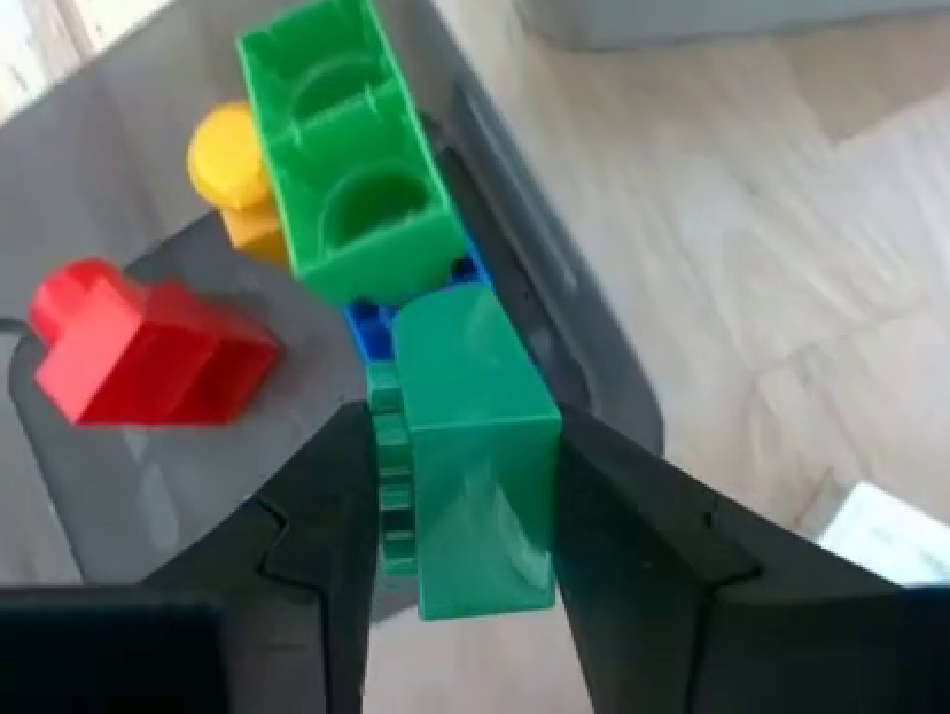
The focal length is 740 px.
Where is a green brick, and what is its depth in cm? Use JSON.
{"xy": [480, 407], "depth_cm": 9.5}
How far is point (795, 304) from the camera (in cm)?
19.5
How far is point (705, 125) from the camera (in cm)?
20.4
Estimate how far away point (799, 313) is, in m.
0.195
